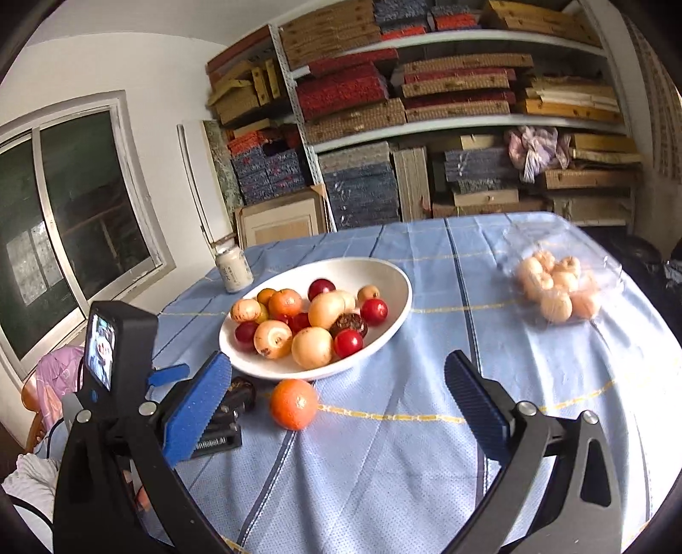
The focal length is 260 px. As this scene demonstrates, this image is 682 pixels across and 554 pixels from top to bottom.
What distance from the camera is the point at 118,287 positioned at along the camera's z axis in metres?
1.04

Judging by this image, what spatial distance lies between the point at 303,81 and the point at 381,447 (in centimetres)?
161.7

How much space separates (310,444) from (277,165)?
5.310ft

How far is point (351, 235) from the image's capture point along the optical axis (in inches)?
26.73

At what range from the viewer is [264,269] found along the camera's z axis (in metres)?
0.60

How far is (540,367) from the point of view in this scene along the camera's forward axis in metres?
0.18

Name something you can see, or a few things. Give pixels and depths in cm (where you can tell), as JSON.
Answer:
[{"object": "window", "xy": [76, 222]}, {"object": "pale drink can", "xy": [233, 270], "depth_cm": 50.6}, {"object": "dark purple fruit", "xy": [242, 390], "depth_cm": 23.2}, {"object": "white bowl", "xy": [396, 298], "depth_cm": 32.3}, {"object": "orange", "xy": [294, 404], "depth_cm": 19.5}]

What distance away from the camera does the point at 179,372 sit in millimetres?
252

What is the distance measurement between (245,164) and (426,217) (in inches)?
48.15

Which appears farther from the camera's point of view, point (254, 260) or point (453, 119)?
point (453, 119)

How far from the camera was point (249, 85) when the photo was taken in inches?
49.94

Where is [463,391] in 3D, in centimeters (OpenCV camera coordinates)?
(5.0, 4.4, 8.8)

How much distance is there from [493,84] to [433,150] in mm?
524

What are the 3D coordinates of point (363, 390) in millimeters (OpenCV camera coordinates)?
(26, 106, 234)

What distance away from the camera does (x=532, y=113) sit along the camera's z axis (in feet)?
2.50

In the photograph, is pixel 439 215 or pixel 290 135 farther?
pixel 290 135

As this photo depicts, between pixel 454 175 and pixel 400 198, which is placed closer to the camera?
pixel 454 175

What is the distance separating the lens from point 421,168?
121.3cm
